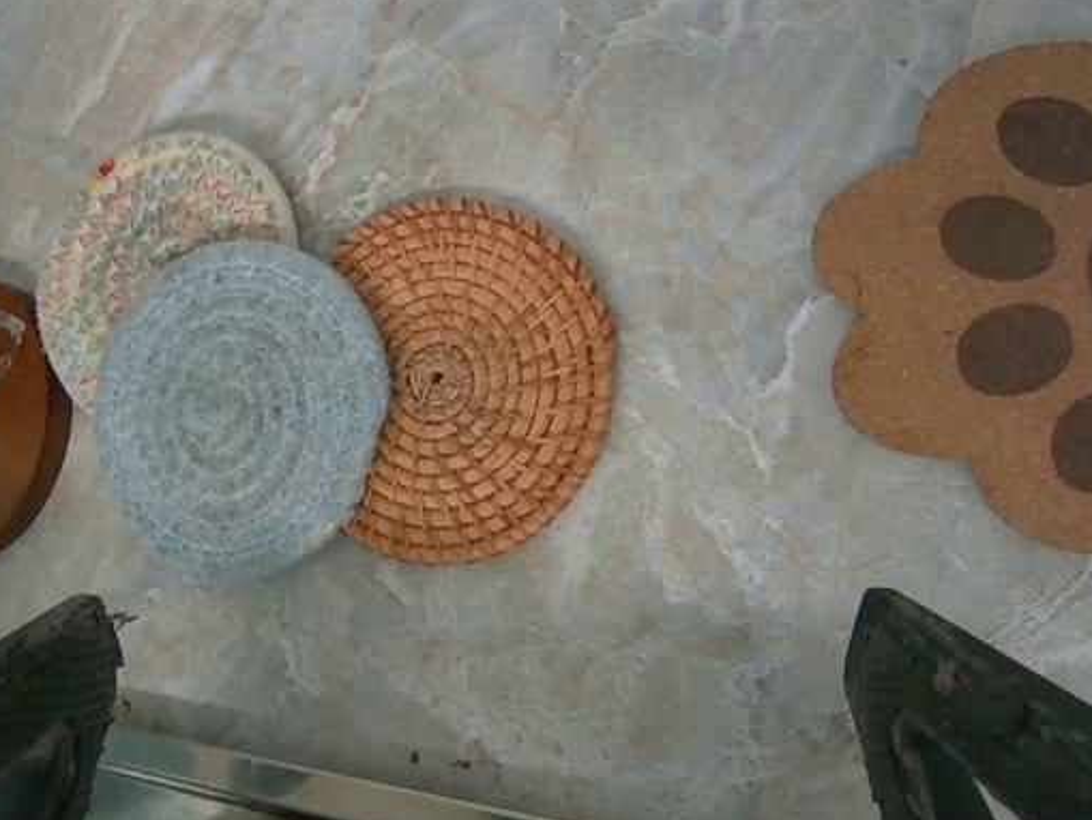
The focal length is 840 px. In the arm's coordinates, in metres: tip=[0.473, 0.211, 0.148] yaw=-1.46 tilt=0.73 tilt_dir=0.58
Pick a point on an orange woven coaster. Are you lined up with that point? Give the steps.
Orange woven coaster: at (479, 378)
Going straight down, the gripper lands at: (676, 552)
Error right in the picture ≈ -0.053 m
Error up in the picture ≈ 0.047 m
Picture right, in the arm's axes = (cos(yaw), sin(yaw)) = (cos(-1.46), sin(-1.46)) = (0.111, -0.994)
Picture up, in the arm's axes = (-sin(yaw), cos(yaw)) = (0.994, 0.111)
Move = error right × picture right + error up × picture up = -0.053 × (0.111, -0.994) + 0.047 × (0.994, 0.111) = (0.041, 0.058) m
New position = tip + move = (0.473, 0.211) + (0.041, 0.058) = (0.514, 0.269) m
Length of the move = √(0.041² + 0.058²) = 0.071 m
Lined up (within 0.02 m)? 0.071 ≥ 0.02, so no
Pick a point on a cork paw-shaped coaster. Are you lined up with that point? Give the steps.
Cork paw-shaped coaster: at (1015, 288)
Going straight down, the gripper lands at: (676, 552)
Error right in the picture ≈ 0.081 m
Error up in the picture ≈ 0.061 m
Picture right, in the arm's axes = (cos(yaw), sin(yaw)) = (cos(-1.46), sin(-1.46)) = (0.111, -0.994)
Picture up, in the arm's axes = (-sin(yaw), cos(yaw)) = (0.994, 0.111)
Move = error right × picture right + error up × picture up = 0.081 × (0.111, -0.994) + 0.061 × (0.994, 0.111) = (0.070, -0.074) m
New position = tip + move = (0.473, 0.211) + (0.070, -0.074) = (0.543, 0.137) m
Length of the move = √(0.070² + (-0.074)²) = 0.102 m
Lined up (within 0.02 m)? 0.102 ≥ 0.02, so no
